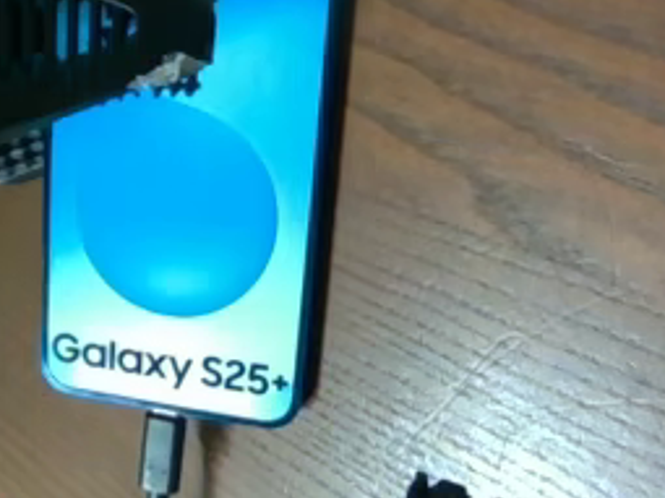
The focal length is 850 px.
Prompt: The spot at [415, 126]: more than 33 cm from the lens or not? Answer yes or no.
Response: No

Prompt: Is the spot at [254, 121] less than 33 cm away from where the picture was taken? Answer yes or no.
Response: Yes

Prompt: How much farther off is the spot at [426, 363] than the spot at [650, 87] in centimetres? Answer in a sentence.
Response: Measured from the camera, the spot at [426, 363] sits behind the spot at [650, 87] by 3.2 cm.

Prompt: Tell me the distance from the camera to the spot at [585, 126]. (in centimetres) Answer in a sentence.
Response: The depth at the spot at [585, 126] is 18.6 cm.

